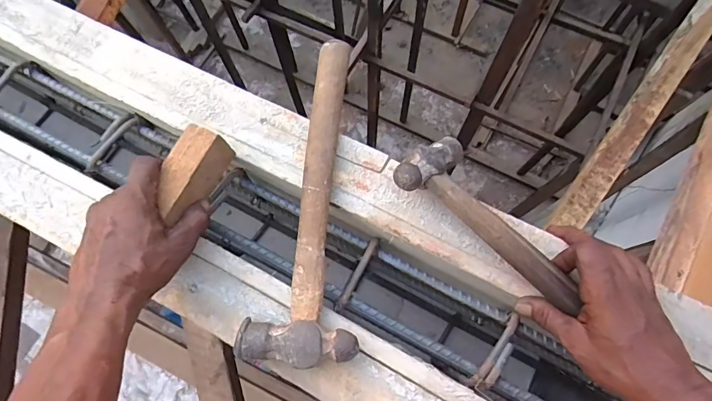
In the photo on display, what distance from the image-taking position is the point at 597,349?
0.33m

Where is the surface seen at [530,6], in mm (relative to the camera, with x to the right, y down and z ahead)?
(590, -654, 1445)

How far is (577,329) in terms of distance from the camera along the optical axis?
352mm

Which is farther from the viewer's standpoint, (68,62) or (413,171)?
(68,62)

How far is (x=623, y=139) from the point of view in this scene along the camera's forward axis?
2.582ft

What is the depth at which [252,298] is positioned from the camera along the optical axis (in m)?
0.41

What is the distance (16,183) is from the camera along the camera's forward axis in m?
0.46

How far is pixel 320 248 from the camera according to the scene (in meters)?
0.40

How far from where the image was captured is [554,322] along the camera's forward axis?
367mm

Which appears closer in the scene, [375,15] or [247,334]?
[247,334]

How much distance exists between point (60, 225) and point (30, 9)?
27.5cm

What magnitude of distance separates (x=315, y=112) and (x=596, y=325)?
0.32 metres

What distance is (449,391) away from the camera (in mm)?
376

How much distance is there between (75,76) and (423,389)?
50.1 cm

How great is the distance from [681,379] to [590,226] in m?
1.89

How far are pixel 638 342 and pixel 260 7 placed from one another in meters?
2.23

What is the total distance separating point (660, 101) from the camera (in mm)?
803

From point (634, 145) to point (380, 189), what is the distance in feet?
1.96

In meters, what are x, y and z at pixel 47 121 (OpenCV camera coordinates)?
(-0.553, -0.142, 0.767)

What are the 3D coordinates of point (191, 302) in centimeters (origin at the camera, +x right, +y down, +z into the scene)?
(-16.0, 9.9, 41.6)

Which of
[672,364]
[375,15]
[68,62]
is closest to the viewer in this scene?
[672,364]

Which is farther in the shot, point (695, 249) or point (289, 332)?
point (695, 249)

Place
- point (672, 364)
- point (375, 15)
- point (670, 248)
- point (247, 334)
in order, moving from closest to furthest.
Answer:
point (672, 364), point (247, 334), point (670, 248), point (375, 15)
